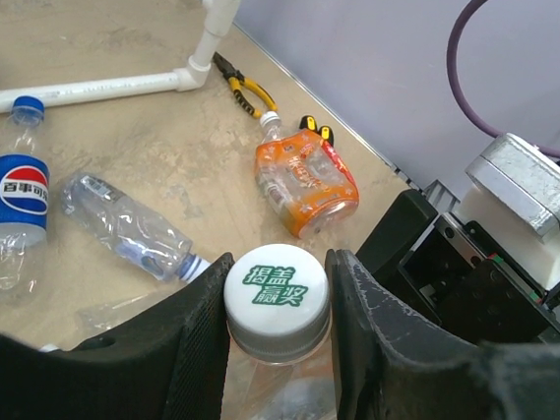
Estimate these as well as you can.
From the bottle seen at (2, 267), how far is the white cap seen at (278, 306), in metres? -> about 0.369 metres
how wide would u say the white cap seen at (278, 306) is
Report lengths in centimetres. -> about 2.7 centimetres
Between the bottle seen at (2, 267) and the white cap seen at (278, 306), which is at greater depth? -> the bottle
